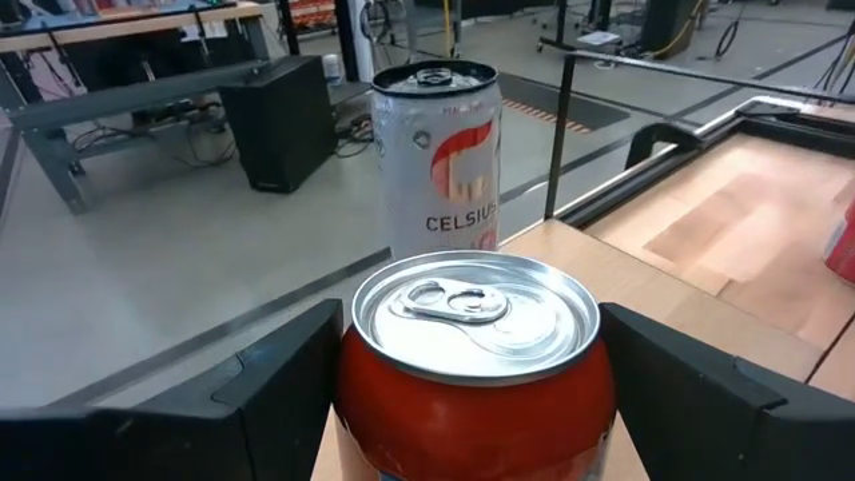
The orange can at <476, 389> lies roughly 0.035 meters from the fingertips.
Getting the TCP in line with the black divider rod at <568, 59> takes 0.084 meters right and 0.074 meters up.
The remaining forward travel before the fingers are even with the black divider rod at <568, 59> is 0.230 meters.
